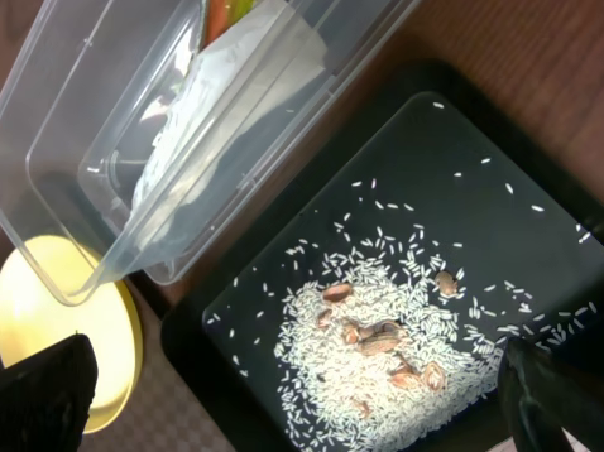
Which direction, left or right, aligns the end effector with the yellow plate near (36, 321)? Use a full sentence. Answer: The yellow plate near (36, 321) is positioned to the gripper's left.
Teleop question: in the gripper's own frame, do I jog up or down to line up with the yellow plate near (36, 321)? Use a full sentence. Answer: For pointing at the yellow plate near (36, 321), the required vertical shift in the gripper's own frame is down.
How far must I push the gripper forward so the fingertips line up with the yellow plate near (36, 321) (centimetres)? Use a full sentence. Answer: The gripper's remaining advance to be level with the yellow plate near (36, 321) is 25.8 cm.
